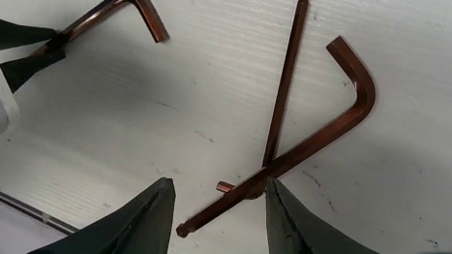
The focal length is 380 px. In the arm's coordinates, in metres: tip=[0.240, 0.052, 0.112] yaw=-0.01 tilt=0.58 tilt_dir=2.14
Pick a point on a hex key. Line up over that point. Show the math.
Hex key: pixel (347, 60)
Spot straight below the gripper: (281, 110)
Error right in the image ~ 0.037 m
Error up in the image ~ 0.035 m
Image right, in the arm's axes = (cos(yaw), sin(yaw)) = (cos(-0.01), sin(-0.01)) = (1.000, -0.010)
Image up, in the arm's axes = (-sin(yaw), cos(yaw)) = (0.010, 1.000)
Move = error right * image right + error up * image up = 0.037 * (1.000, -0.010) + 0.035 * (0.010, 1.000) = (0.037, 0.035) m
Target = tip + move = (0.240, 0.052) + (0.037, 0.035) = (0.277, 0.087) m
Length of the move = sqrt(0.037**2 + 0.035**2) = 0.051 m
Lined up before the move (within 0.02 m)? 0.051 >= 0.02, so no
